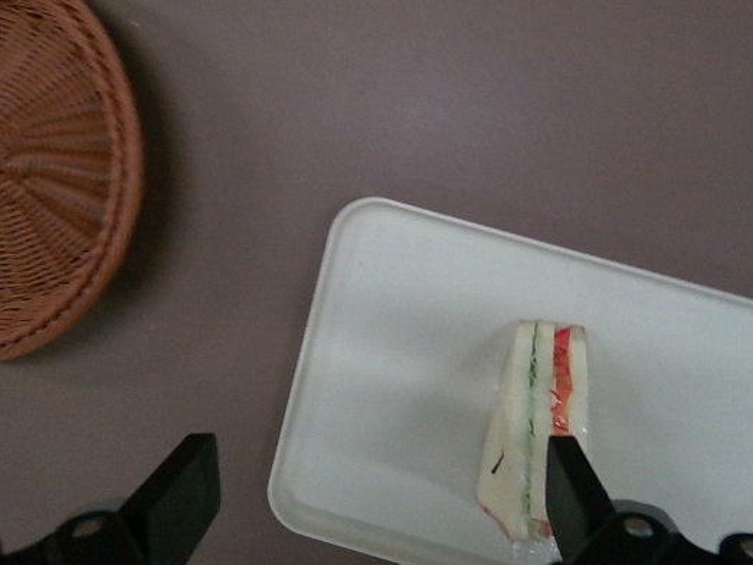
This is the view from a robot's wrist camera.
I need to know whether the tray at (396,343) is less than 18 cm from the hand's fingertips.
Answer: no
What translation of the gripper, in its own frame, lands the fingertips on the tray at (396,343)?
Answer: left by 1.0 cm; down by 4.8 cm; forward by 24.5 cm
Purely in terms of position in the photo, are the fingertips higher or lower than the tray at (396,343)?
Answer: lower
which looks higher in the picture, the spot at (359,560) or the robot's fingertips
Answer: the robot's fingertips
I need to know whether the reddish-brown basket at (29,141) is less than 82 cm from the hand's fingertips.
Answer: yes
